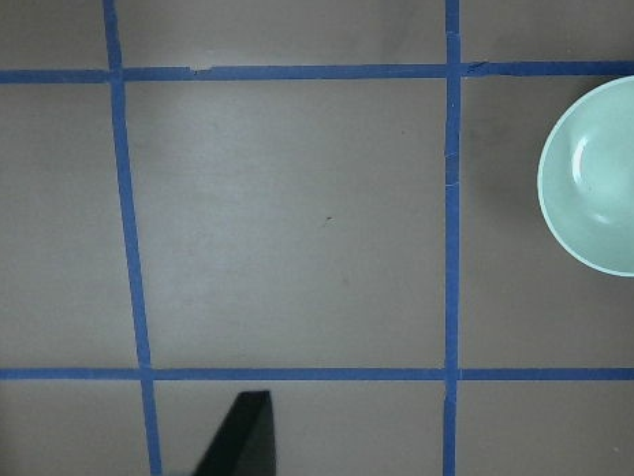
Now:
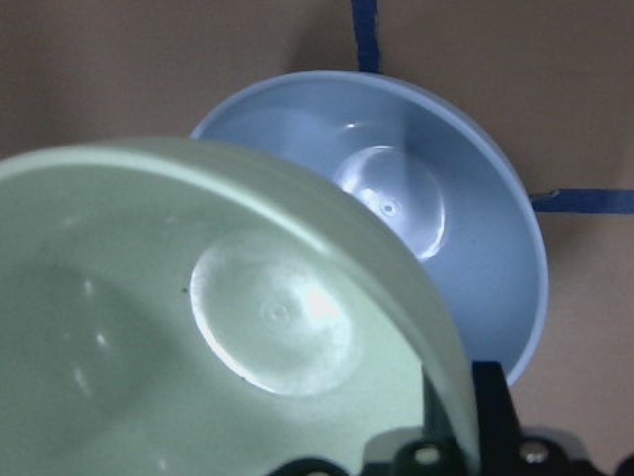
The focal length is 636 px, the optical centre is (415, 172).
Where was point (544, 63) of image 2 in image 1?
out of view
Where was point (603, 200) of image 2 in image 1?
[234, 71]
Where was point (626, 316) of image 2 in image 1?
[251, 139]
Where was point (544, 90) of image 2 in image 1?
[201, 11]
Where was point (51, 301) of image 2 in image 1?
out of view
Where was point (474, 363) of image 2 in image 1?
on the gripper
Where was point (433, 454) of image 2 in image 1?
on the gripper
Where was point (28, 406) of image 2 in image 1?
out of view
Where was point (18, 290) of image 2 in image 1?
out of view
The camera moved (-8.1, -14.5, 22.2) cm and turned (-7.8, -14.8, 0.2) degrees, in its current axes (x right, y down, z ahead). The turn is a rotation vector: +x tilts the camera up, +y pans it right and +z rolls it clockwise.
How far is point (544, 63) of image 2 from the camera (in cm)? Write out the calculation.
Match in image 1: out of view, so can't triangulate
Depth ~ 22.7 cm
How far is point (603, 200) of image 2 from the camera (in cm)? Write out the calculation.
Match in image 1: (234, 71)
Lens distortion: small
Corrected for the turn = (234, 71) rotated by (7.8, 14.8, -0.2) degrees = (400, -15)
Parallax in y = -15 - 200 = -215 px
Pixels from centre = -15 - 172 = -187 px
Depth = (focal length * move down - pixels from centre * move ahead) / parallax = (636 * (-14.5) - (-187) * 22.2) / (-215) = (-9222 - (-4151.4)) / (-215) = -5070.6 / (-215) = 23.6 cm
